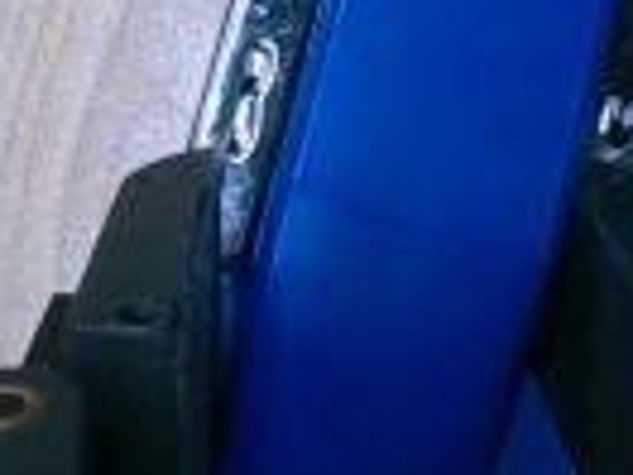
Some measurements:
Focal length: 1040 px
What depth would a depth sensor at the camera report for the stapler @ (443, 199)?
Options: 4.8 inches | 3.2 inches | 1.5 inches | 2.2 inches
3.2 inches
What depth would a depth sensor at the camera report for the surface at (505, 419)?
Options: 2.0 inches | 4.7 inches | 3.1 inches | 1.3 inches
3.1 inches
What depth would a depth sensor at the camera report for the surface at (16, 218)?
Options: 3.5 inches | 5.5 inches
5.5 inches
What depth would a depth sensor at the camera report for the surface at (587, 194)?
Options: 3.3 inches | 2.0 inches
3.3 inches
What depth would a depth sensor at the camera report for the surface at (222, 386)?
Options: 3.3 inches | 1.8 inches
3.3 inches
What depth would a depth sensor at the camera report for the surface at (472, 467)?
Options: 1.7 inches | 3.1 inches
3.1 inches
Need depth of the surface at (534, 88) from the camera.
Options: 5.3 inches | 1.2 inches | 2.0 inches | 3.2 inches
3.2 inches
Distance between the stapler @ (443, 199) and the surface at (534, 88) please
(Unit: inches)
0.4 inches
